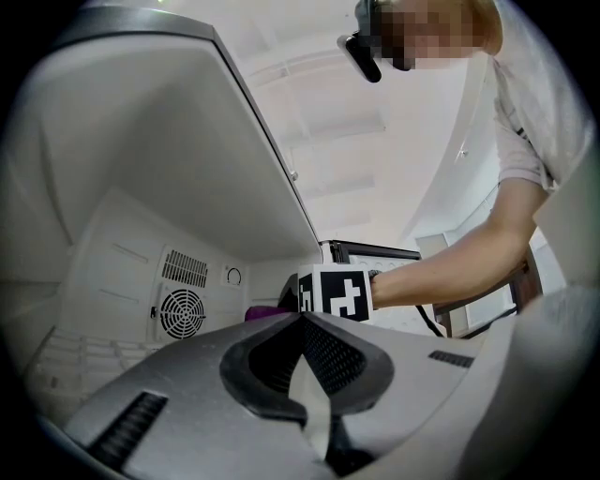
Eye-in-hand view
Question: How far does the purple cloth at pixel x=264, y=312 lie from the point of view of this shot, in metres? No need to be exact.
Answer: 0.26 metres.

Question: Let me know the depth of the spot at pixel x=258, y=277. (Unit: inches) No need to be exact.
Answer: 15 inches.

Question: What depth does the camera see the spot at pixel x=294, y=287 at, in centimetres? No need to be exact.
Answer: 25 centimetres.

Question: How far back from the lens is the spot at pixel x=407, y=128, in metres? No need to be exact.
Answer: 1.45 metres.

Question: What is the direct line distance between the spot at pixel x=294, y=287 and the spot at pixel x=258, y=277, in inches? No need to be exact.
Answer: 6 inches.

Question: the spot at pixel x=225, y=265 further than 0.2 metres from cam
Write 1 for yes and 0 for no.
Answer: 1

